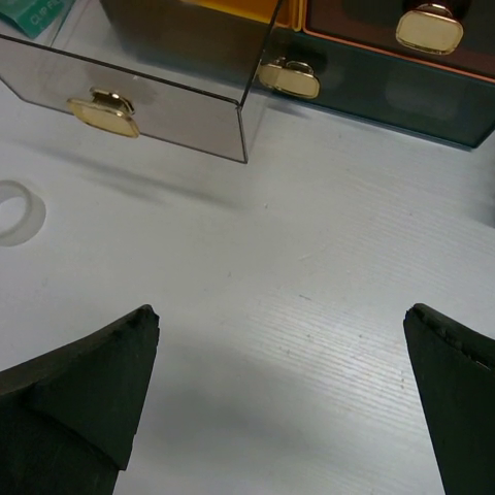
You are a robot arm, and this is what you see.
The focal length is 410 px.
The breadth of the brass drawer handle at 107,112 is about 2 centimeters.
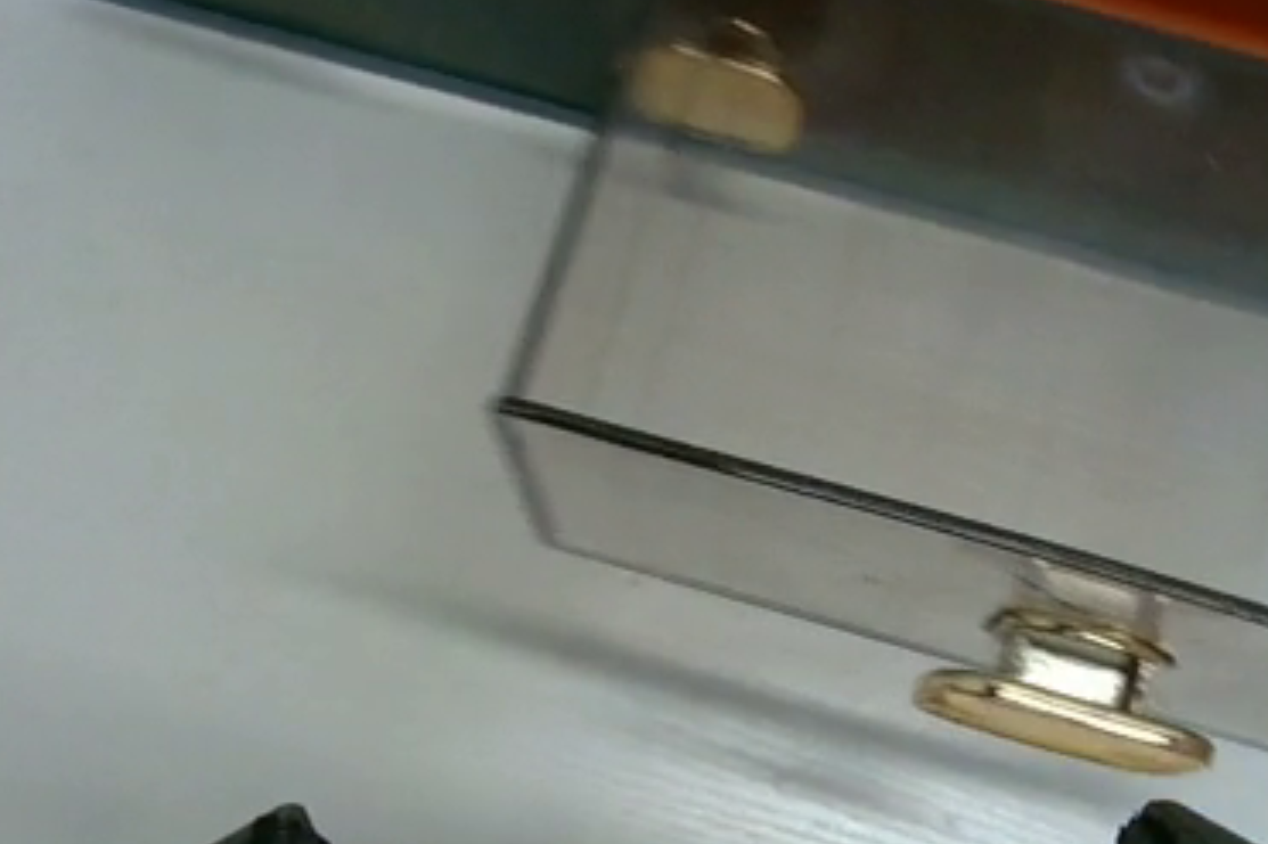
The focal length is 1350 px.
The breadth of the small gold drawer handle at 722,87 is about 2 centimeters.
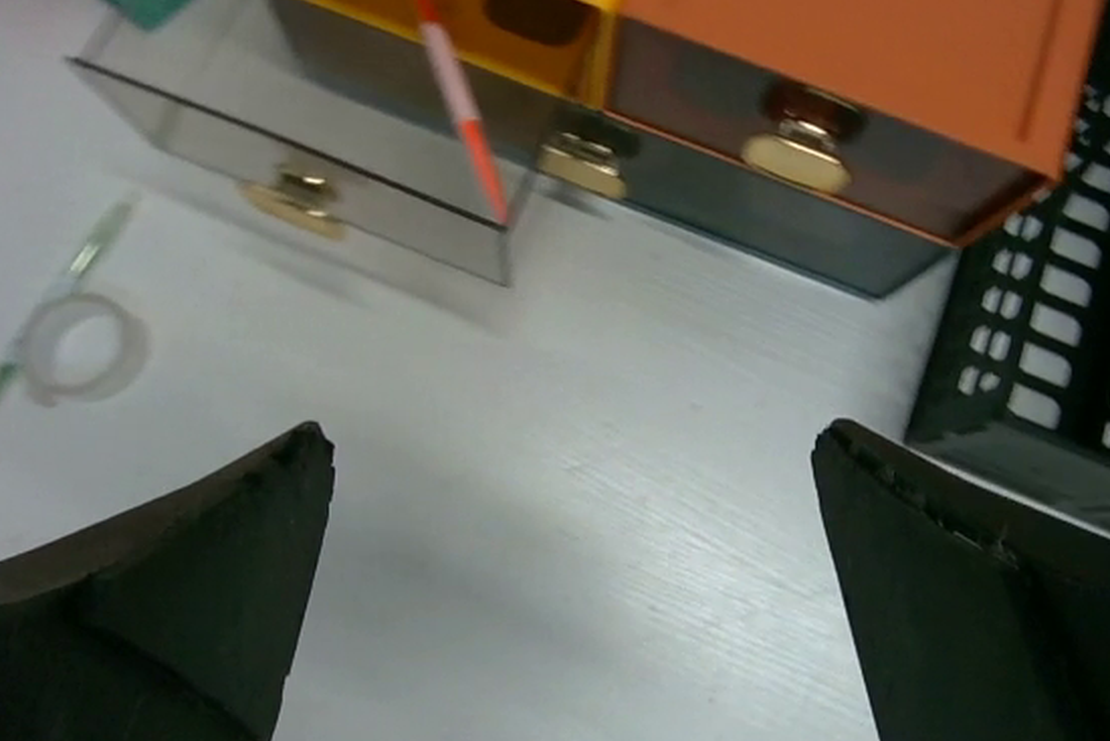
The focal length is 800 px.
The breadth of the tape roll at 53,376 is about 6 centimeters.
